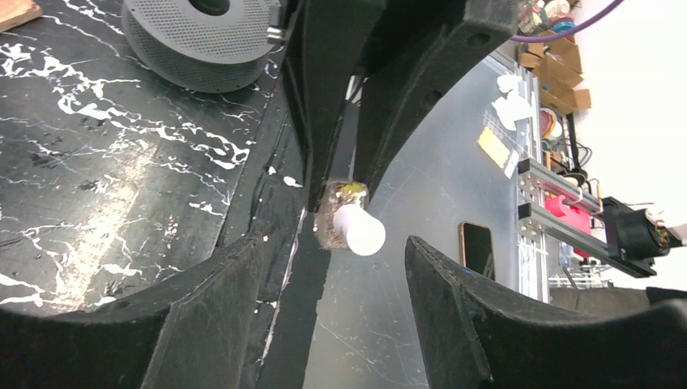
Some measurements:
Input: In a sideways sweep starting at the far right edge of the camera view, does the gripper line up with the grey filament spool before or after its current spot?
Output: after
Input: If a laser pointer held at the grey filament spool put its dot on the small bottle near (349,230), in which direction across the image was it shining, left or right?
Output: right
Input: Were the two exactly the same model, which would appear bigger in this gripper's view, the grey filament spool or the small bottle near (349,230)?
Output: the small bottle
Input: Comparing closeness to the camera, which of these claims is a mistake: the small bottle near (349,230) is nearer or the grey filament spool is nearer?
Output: the grey filament spool is nearer
